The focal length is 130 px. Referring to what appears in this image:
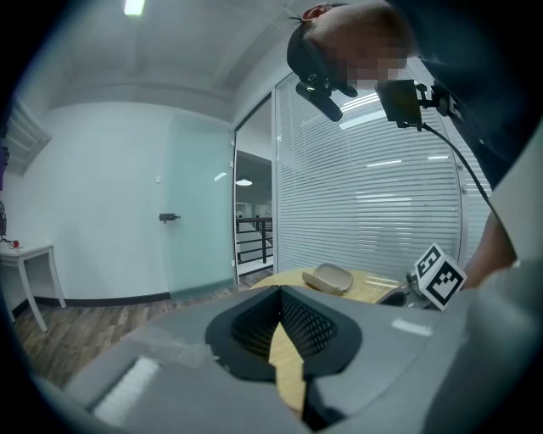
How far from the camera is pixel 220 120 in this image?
1529mm

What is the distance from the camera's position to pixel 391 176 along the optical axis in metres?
0.457

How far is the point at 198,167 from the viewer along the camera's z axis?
1.387m

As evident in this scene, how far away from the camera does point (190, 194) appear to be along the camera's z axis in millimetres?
1333

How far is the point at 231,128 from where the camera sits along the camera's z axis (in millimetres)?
1650

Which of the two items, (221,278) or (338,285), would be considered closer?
(338,285)

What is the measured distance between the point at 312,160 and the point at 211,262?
5.191 feet

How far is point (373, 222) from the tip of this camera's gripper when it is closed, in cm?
63.1

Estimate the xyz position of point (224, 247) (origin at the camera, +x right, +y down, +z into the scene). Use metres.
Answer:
(-0.683, 0.393, 1.613)

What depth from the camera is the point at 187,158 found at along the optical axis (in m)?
1.285

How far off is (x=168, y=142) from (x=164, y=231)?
1.055 m

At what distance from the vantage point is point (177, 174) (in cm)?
122.9

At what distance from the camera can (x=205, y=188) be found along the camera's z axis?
1455 mm

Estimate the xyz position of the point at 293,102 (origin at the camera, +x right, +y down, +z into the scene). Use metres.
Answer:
(0.146, -0.971, 0.848)

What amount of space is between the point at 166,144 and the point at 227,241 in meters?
1.455

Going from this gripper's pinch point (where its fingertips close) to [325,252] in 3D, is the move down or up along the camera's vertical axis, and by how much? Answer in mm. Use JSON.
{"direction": "down", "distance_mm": 148}

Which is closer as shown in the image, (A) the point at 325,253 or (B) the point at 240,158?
(A) the point at 325,253

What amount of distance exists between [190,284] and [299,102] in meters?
2.167

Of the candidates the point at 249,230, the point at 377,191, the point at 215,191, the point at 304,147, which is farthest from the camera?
the point at 249,230

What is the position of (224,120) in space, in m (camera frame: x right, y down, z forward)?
(-0.771, -1.477, 1.570)

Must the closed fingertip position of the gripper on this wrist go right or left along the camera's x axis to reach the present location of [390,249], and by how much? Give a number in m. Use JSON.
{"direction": "right", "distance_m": 0.528}

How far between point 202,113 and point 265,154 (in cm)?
132.9

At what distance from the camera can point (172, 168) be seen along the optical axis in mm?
1188

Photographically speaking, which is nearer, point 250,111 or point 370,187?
point 370,187

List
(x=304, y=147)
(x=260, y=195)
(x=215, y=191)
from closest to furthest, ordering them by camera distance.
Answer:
(x=304, y=147)
(x=215, y=191)
(x=260, y=195)

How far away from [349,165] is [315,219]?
374 millimetres

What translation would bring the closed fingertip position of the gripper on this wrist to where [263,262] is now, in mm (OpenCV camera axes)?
(-243, 792, 2267)
